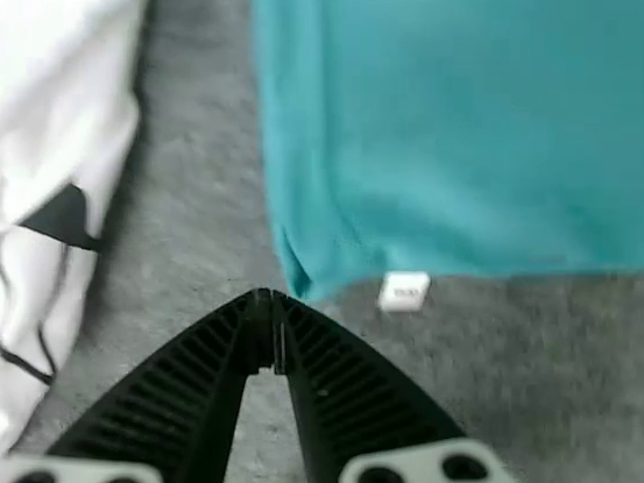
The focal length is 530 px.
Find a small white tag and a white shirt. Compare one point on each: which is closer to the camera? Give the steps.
Small white tag: pixel (405, 292), depth: about 19.2 cm
White shirt: pixel (15, 119), depth: about 14.4 cm
Depths: 14.4 < 19.2
Answer: white shirt
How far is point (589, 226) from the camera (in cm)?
18.1
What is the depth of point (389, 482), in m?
0.075
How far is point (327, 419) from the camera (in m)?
0.087
